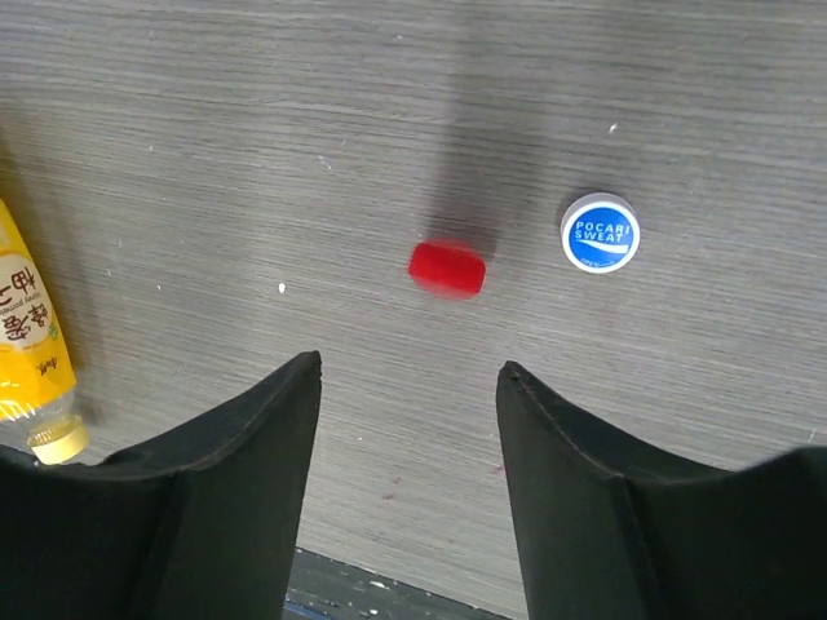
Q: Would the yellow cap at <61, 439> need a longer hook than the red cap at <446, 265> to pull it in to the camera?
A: yes
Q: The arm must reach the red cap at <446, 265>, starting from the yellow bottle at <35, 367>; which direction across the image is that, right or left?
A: right
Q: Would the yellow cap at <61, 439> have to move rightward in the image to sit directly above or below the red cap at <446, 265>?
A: yes
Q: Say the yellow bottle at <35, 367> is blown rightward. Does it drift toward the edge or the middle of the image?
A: the middle
